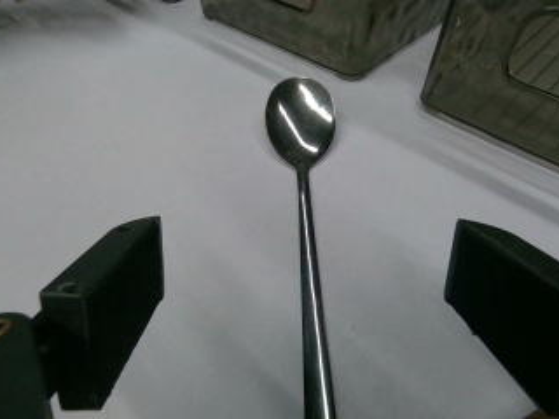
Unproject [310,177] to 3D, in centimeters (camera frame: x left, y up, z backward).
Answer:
(-1.4, 1.5, -18.1)

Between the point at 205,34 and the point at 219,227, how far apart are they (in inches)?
7.09

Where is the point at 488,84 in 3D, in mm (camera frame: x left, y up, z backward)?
(-96, 57, -177)

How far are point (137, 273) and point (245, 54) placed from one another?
21.3cm

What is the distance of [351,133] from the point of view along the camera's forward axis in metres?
0.199

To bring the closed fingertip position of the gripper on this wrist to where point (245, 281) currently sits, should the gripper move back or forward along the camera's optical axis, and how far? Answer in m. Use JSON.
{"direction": "forward", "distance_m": 0.033}

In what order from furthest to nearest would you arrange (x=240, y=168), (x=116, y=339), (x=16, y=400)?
(x=240, y=168), (x=116, y=339), (x=16, y=400)

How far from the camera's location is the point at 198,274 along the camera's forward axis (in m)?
0.148

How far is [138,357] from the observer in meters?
0.129

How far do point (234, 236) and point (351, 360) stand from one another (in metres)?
0.067

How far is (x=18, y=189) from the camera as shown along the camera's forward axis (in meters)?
0.183

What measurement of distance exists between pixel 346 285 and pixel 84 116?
0.180 metres

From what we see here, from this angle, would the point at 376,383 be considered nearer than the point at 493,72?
Yes

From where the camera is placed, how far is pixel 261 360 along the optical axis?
127 mm

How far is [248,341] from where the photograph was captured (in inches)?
5.16

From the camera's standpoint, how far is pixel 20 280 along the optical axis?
150 mm

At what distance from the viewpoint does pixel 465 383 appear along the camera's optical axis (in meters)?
0.120

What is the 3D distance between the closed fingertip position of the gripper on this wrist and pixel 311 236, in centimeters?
4.7

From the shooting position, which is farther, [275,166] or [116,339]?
[275,166]

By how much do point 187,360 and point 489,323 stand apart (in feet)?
0.303

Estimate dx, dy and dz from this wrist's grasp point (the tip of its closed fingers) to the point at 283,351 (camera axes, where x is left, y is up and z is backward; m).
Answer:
(0.004, -0.042, -0.016)

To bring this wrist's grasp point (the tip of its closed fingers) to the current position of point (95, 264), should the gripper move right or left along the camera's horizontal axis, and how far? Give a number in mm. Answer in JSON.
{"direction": "left", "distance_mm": 39}

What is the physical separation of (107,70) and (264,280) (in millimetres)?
195

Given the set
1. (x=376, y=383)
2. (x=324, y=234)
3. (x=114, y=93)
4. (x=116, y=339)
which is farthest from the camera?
(x=114, y=93)

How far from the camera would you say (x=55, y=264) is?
0.154 meters

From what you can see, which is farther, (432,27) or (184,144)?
(432,27)

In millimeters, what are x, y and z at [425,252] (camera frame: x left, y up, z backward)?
(-57, -17, -152)
